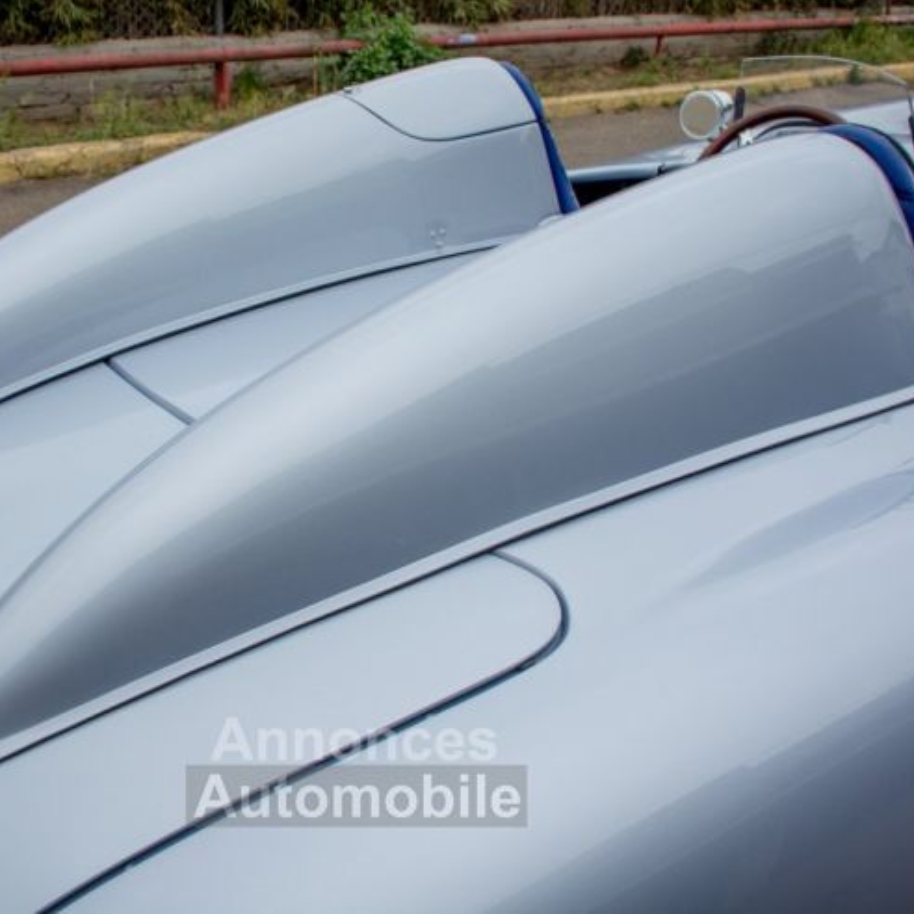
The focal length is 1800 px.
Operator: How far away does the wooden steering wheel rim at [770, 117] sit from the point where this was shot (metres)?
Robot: 2.61m, roughly.
